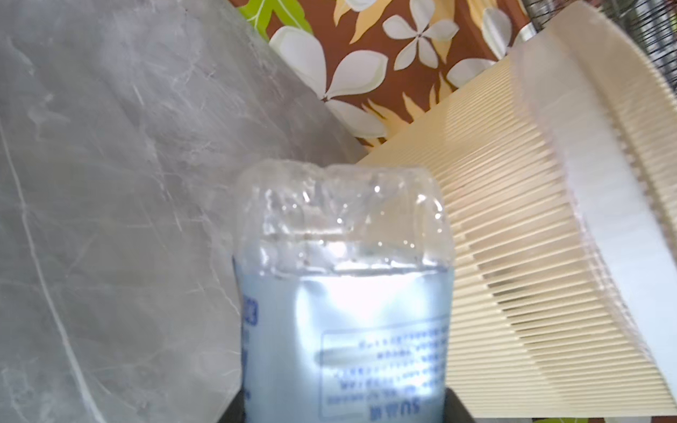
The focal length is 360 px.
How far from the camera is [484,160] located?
8.10 inches

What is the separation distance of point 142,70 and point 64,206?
141 mm

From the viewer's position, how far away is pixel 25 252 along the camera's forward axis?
0.707 feet

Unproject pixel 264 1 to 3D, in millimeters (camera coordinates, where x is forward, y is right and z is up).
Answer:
(483, -98, 262)

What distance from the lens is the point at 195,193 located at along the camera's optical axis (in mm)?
317

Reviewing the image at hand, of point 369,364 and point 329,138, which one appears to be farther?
point 329,138

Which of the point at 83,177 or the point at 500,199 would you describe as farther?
the point at 83,177

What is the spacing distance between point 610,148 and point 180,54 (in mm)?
366

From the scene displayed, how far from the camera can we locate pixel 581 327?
191mm

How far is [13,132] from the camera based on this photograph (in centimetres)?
23.2

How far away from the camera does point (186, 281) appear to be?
0.283 meters

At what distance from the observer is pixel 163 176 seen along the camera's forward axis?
11.83 inches

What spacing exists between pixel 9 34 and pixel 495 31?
1.639 feet

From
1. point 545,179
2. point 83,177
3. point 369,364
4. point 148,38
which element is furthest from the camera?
point 148,38

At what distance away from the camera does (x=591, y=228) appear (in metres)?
0.166

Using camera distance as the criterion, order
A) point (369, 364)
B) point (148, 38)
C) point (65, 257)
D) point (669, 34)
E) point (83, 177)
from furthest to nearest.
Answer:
point (669, 34), point (148, 38), point (83, 177), point (65, 257), point (369, 364)

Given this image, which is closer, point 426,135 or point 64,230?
point 64,230

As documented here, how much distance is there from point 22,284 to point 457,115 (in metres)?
0.290

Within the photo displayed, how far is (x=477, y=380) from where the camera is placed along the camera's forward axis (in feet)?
0.817

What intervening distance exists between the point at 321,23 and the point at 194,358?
0.418 meters

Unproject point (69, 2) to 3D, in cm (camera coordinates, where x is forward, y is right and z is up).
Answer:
(29.2, -21.6, 15.7)

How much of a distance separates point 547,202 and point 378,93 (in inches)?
16.49

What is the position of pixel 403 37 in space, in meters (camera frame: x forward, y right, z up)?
(0.494, 0.090, 0.224)
